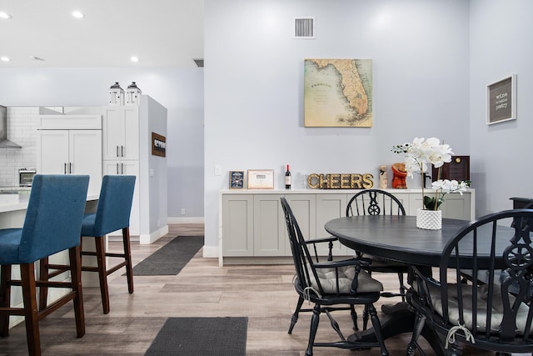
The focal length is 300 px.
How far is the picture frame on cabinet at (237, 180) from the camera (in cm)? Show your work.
Endpoints: (236, 170), (236, 188)
Actual size ~ 22.4 cm
Apparent size = 188 - 170 = 18 px
Distance from the camera = focal length * actual size / apparent size = 300 * 22.4 / 18 = 373.3 cm
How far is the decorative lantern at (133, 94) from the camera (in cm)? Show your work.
Endpoints: (132, 81), (132, 104)
Actual size ~ 37.8 cm
Apparent size = 104 - 81 = 23 px
Distance from the camera = focal length * actual size / apparent size = 300 * 37.8 / 23 = 493.0 cm
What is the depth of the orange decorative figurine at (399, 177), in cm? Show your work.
Endpoints: (399, 162), (399, 188)
Actual size ~ 31.7 cm
Apparent size = 188 - 162 = 26 px
Distance from the camera = focal length * actual size / apparent size = 300 * 31.7 / 26 = 365.8 cm
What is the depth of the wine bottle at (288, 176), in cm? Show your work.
Endpoints: (288, 164), (287, 189)
Actual size ~ 30.2 cm
Apparent size = sqrt((288 - 287)**2 + (189 - 164)**2) = 25 px
Distance from the camera = focal length * actual size / apparent size = 300 * 30.2 / 25 = 362.4 cm
